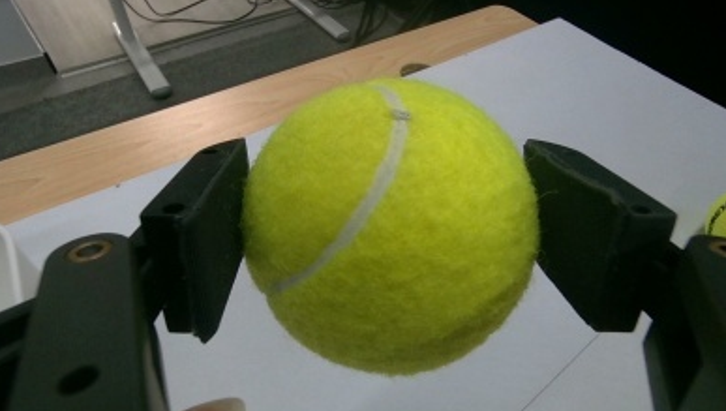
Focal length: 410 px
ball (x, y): (391, 224)
